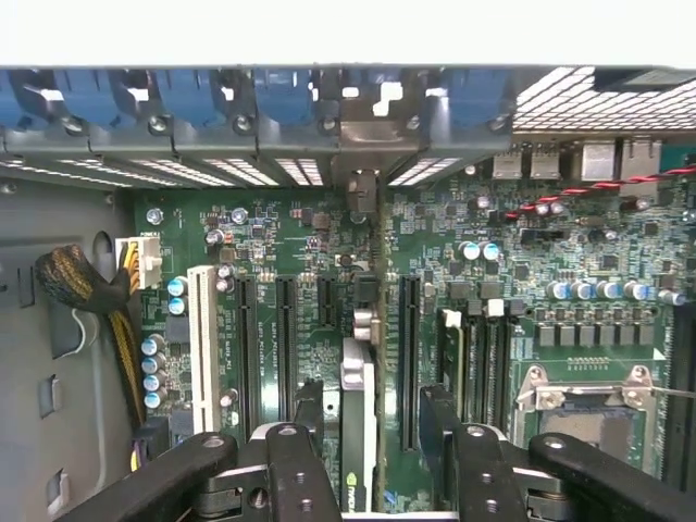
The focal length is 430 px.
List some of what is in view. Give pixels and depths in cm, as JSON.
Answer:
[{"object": "green motherboard", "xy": [295, 250], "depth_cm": 21.4}]

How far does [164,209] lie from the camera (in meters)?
0.211

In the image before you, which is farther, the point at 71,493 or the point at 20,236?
the point at 71,493

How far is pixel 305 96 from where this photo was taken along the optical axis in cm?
9.2

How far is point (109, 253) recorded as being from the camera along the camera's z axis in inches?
7.84

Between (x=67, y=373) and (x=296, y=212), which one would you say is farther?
(x=296, y=212)

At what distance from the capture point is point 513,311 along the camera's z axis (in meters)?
0.200

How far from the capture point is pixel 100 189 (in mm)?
190

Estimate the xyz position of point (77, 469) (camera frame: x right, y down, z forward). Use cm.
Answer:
(-11.2, 8.4, 17.6)

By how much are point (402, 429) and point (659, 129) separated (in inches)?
7.06

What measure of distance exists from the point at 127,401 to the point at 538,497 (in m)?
0.195

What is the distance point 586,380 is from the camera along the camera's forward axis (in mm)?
223

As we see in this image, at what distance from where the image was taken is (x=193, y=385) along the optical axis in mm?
207

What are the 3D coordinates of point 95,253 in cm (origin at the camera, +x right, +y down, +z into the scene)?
(-11.3, -0.6, 19.1)

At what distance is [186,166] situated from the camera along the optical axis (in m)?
0.131

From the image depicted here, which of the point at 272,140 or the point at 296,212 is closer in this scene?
the point at 272,140

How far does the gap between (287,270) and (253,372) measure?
0.055 meters

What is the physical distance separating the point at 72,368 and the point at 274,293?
9.1cm
